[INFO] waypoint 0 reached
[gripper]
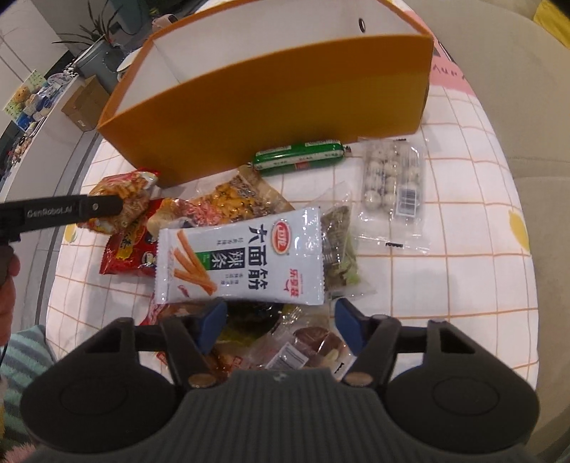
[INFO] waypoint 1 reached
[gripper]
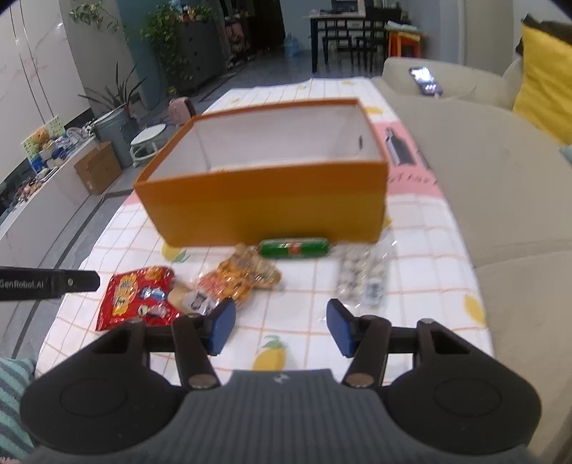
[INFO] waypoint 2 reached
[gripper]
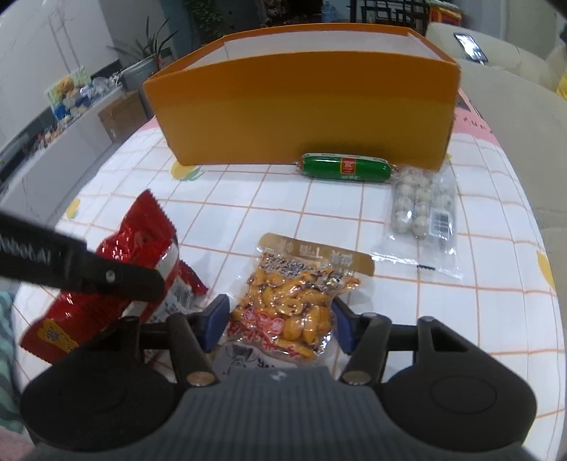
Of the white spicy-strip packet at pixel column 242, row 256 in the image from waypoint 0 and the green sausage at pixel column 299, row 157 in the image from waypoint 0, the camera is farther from the green sausage.
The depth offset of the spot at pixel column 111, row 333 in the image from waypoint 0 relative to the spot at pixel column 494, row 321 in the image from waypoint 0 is -8 cm.
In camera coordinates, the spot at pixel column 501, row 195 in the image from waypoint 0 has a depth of 19 cm.
